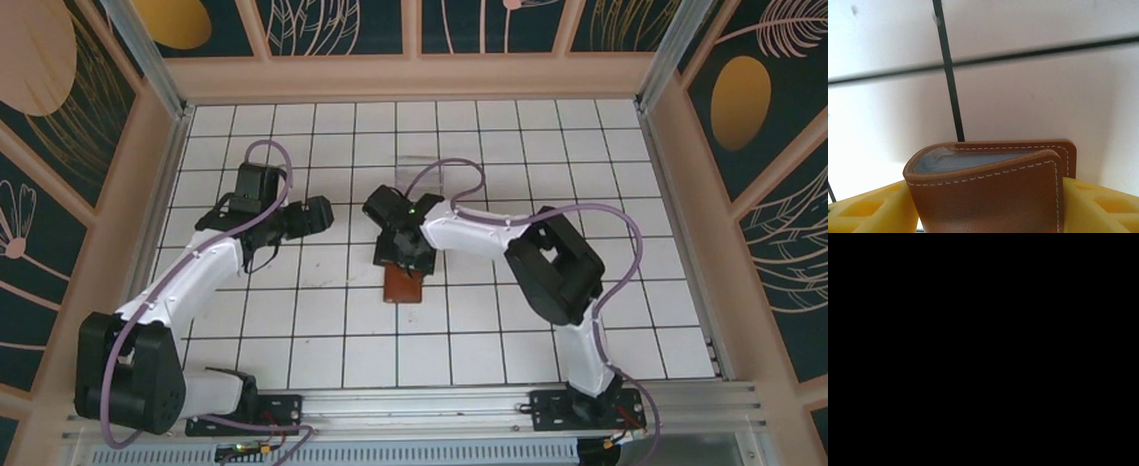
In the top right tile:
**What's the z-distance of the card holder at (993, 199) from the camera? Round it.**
3in.

